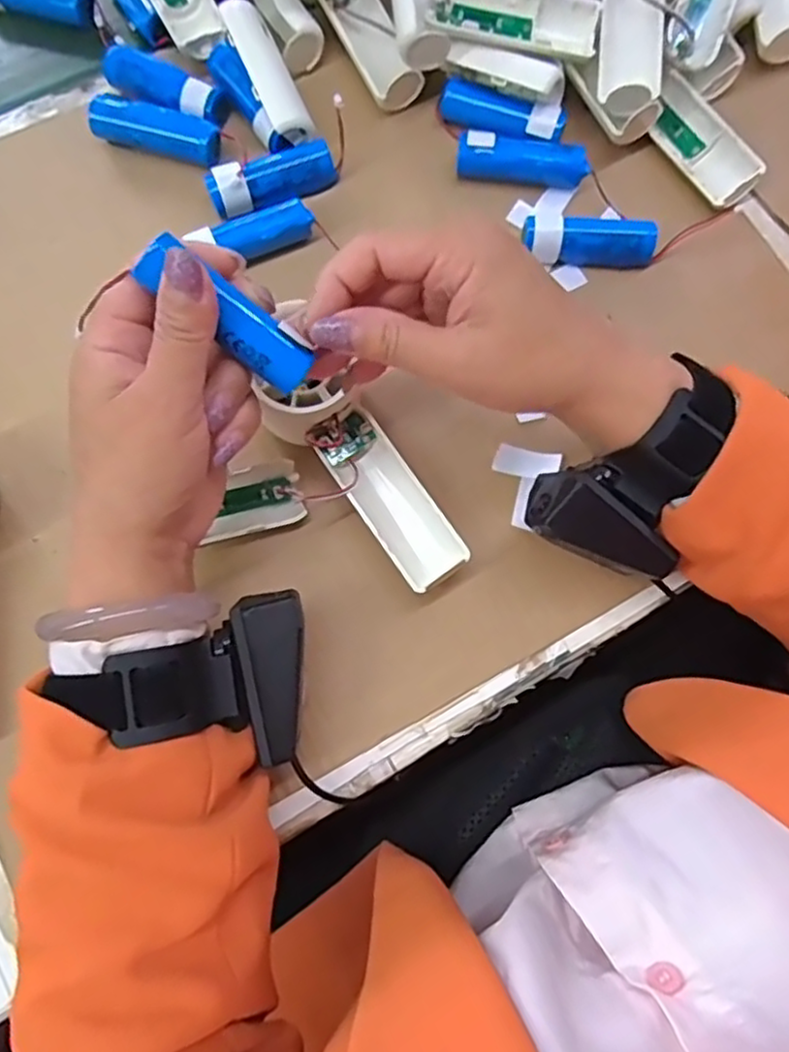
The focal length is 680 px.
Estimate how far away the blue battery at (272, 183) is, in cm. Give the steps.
Edges: (209, 196), (334, 161)
True size ≈ 7.4 cm
Apparent size = √((334 - 209)² + (196 - 161)²) = 130 px
Distance = focal length × true size / apparent size = 680 × 7.4 / 130 = 38.7 cm
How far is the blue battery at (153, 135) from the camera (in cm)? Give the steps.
Edges: (87, 112), (220, 147)
True size ≈ 8.1 cm
Apparent size = √((220 - 87)² + (147 - 112)²) = 138 px
Distance = focal length × true size / apparent size = 680 × 8.1 / 138 = 39.9 cm
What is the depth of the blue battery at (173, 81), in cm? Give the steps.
Edges: (101, 63), (230, 110)
True size ≈ 8.0 cm
Apparent size = √((230 - 101)² + (110 - 63)²) = 137 px
Distance = focal length × true size / apparent size = 680 × 8.0 / 137 = 39.7 cm
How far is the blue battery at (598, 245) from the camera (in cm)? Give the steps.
Edges: (521, 238), (657, 245)
True size ≈ 7.7 cm
Apparent size = √((657 - 521)² + (245 - 238)²) = 136 px
Distance = focal length × true size / apparent size = 680 × 7.7 / 136 = 38.5 cm
